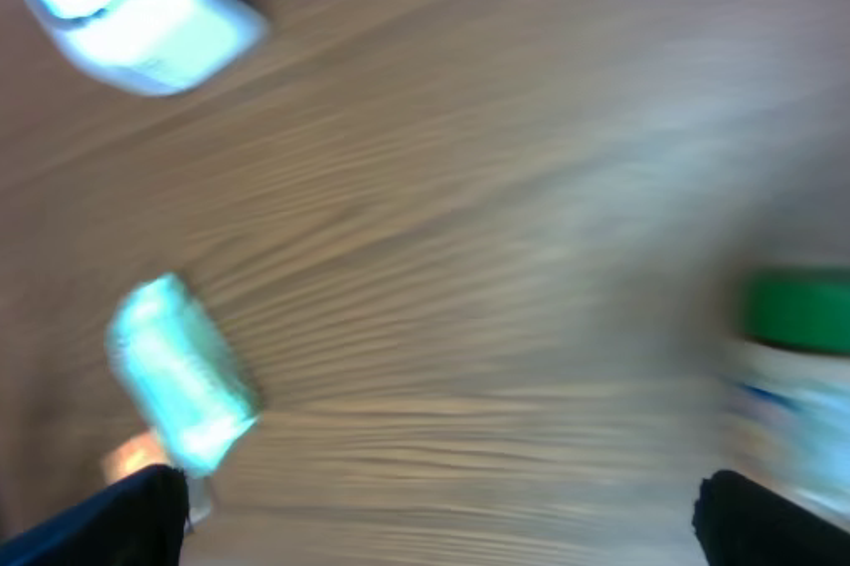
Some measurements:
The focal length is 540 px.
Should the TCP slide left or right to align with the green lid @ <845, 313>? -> Right.
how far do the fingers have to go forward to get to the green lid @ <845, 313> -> 9.8 cm.
